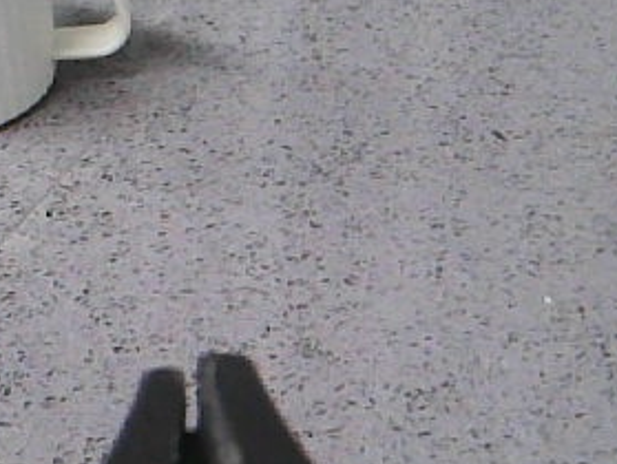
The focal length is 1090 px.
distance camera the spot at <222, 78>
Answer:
39.7 cm.
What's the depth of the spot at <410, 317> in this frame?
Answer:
31.7 cm.
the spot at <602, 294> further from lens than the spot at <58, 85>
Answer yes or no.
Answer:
No.
